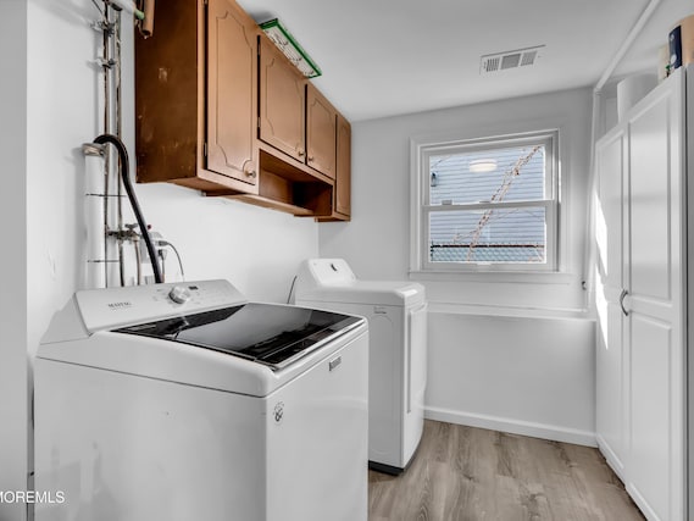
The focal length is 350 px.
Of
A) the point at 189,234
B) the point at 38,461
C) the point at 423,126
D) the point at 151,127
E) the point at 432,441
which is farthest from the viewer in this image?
the point at 423,126

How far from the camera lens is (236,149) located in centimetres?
150

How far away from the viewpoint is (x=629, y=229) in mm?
1810

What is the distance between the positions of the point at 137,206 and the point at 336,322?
814 millimetres

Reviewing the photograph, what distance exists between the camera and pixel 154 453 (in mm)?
785

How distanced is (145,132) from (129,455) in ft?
3.76

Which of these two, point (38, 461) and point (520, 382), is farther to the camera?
point (520, 382)

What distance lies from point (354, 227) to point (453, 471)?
6.11ft

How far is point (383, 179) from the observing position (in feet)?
9.68

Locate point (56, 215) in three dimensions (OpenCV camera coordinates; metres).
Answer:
(-0.94, -0.15, 1.10)

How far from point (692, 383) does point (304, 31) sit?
225 centimetres

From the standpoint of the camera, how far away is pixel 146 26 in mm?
1204

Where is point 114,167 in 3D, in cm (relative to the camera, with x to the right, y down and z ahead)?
(-85, -34, 125)

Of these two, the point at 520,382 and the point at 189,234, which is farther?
the point at 520,382

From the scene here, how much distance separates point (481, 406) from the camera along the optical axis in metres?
2.55

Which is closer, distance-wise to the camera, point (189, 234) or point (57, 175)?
point (57, 175)

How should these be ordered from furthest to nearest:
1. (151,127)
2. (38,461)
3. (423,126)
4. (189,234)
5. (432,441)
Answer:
(423,126) → (432,441) → (189,234) → (151,127) → (38,461)

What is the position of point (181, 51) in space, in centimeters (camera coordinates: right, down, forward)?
(-63, -79, 130)

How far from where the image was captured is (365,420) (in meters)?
1.30

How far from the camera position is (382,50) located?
194 cm

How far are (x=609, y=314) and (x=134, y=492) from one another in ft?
7.83

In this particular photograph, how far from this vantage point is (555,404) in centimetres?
239

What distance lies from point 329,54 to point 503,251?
1846 mm
